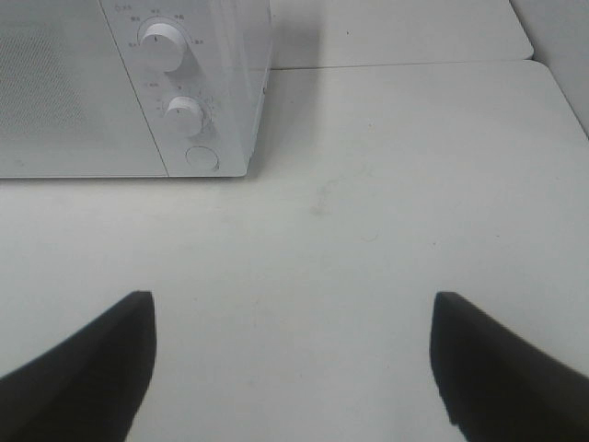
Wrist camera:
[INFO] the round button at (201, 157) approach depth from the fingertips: 0.395m
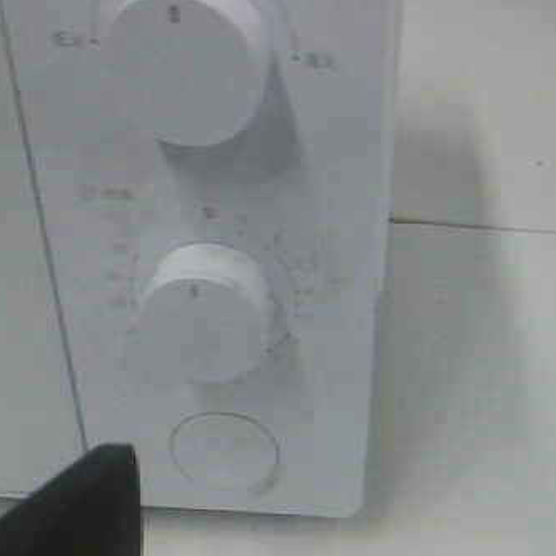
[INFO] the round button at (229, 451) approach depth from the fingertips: 0.142m
